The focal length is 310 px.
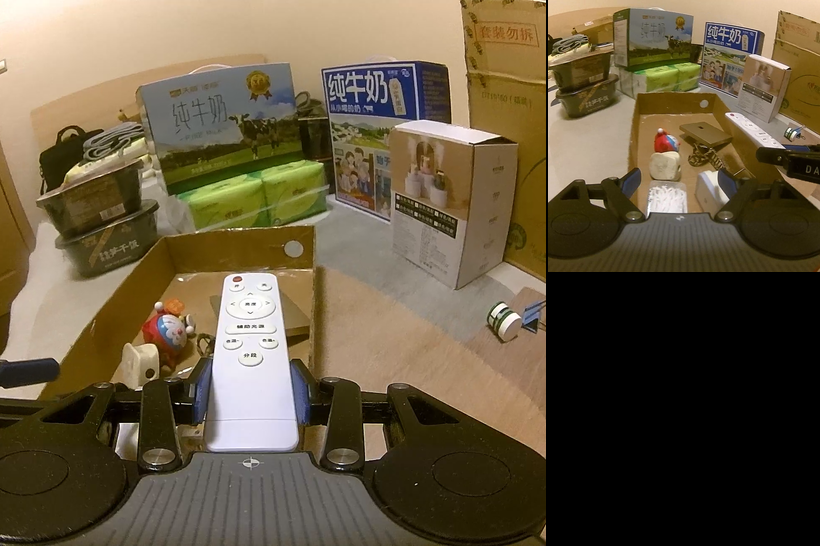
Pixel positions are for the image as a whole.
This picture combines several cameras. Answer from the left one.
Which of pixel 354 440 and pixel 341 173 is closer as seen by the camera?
pixel 354 440

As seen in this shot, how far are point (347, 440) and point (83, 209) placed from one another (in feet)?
1.712

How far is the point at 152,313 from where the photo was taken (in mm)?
374

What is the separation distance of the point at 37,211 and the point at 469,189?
1.729m

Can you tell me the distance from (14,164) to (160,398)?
1703mm

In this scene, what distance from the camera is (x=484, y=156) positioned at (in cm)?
26.5

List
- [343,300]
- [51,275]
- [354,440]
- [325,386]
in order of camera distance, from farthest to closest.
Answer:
[51,275], [343,300], [325,386], [354,440]

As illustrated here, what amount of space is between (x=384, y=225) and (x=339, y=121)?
0.208m

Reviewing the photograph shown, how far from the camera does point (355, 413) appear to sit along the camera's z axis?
74 mm

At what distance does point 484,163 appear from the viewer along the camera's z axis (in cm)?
27.0

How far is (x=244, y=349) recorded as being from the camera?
0.464ft

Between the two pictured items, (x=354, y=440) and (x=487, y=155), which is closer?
(x=354, y=440)

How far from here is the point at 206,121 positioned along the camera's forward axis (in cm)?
46.8

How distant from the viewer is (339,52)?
116.2 centimetres

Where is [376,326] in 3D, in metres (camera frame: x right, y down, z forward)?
(0.109, 0.055, 0.313)

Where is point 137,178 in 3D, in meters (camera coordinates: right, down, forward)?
(-0.233, -0.168, 0.493)

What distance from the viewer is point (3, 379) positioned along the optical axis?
14.3cm

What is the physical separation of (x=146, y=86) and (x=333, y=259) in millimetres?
389

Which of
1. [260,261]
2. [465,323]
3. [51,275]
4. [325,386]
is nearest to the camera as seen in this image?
[325,386]

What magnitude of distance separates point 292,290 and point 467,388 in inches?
9.06

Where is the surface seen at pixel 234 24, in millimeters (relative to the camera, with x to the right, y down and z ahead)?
(-187, -1424, 1360)

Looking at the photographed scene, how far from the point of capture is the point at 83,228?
45.8 cm
